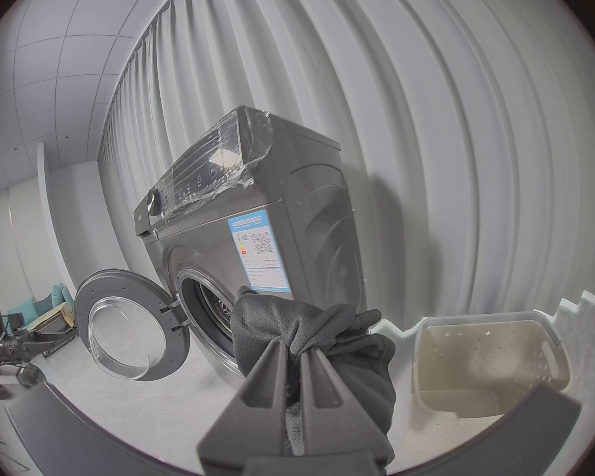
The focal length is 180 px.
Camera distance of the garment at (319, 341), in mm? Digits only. 76
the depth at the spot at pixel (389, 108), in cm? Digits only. 49.7
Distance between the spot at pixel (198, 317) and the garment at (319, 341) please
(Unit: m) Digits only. 0.590
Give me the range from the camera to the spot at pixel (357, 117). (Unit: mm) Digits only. 599
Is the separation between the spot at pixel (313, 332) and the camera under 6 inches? Yep
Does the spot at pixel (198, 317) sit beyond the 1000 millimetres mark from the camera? Nope
